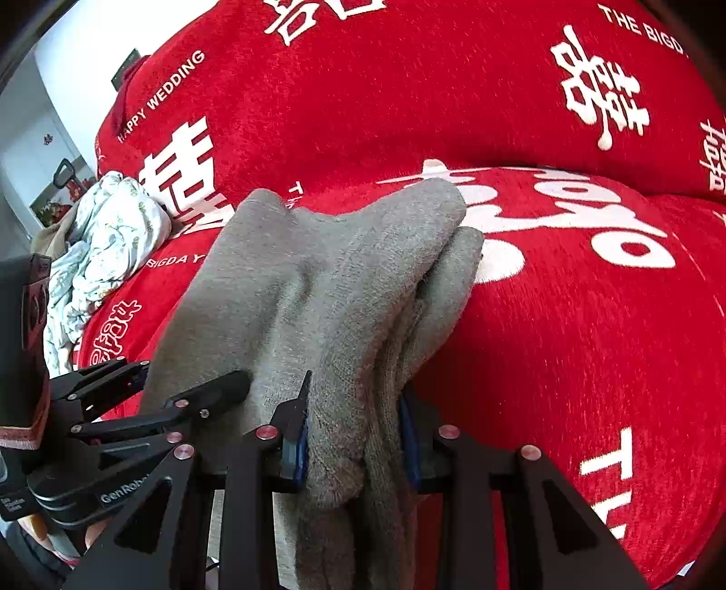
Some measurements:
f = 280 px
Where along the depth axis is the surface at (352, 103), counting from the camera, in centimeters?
33.4
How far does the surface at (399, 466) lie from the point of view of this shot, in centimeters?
8.6
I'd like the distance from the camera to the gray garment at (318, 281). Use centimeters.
19.4
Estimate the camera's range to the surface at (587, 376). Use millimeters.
125
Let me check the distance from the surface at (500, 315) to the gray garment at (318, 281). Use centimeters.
12.9
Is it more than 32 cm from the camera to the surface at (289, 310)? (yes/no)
no
